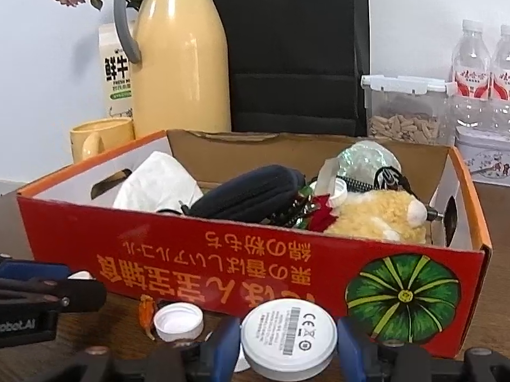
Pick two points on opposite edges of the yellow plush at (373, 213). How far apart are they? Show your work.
Real size ~ 6.4 cm
Opposite edges: (334, 209), (426, 219)
Apparent size = sqrt((426 - 334)**2 + (219 - 209)**2) = 93 px
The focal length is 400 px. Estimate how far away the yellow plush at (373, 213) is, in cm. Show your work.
Distance = focal length * real size / apparent size = 400 * 6.4 / 93 = 27.5 cm
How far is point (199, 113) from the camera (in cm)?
49.7
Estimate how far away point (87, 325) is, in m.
0.233
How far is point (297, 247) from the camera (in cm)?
20.0
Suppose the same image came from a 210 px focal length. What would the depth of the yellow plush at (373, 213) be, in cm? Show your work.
Distance = focal length * real size / apparent size = 210 * 6.4 / 93 = 14.5 cm
